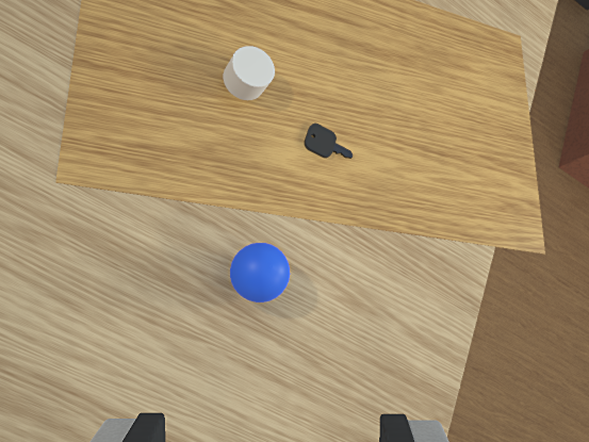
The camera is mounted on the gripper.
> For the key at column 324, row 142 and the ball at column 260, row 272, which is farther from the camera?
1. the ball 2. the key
2
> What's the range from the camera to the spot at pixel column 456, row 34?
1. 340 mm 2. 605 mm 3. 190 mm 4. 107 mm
2
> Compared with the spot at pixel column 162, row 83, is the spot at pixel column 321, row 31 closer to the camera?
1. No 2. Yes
1
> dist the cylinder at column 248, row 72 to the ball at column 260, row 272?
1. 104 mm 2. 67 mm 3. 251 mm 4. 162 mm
4
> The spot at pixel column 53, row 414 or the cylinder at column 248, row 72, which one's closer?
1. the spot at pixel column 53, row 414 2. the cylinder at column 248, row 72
1
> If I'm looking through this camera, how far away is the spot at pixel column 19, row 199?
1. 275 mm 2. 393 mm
2
